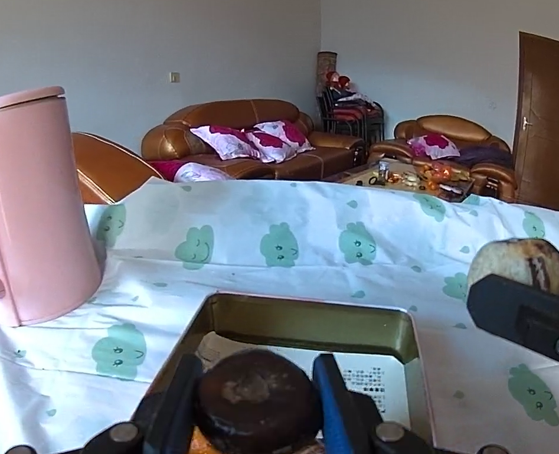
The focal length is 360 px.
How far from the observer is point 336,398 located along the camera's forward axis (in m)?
0.088

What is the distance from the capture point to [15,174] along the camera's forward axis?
24.7 centimetres

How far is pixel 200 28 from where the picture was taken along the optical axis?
9.366 ft

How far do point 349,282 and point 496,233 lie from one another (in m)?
0.239

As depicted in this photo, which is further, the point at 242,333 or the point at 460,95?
the point at 460,95

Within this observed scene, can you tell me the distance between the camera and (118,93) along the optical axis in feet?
7.738

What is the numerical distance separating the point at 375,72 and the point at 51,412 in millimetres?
4853

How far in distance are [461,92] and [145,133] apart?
11.709 feet

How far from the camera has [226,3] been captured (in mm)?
3029

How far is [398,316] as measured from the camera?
0.241 meters

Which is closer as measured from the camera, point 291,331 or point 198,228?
point 291,331

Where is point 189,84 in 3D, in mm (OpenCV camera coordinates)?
(-755, -1258, 2913)

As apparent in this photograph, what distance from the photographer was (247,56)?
135.28 inches

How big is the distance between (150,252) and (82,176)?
88.7 cm

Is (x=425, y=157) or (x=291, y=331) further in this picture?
(x=425, y=157)

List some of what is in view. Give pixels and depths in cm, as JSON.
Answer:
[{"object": "tin", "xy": [309, 314], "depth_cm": 25.6}, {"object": "dark round fruit", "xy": [259, 403], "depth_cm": 9.2}]

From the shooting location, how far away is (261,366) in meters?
0.103

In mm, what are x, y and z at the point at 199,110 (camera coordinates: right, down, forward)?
(-645, -978, 2827)
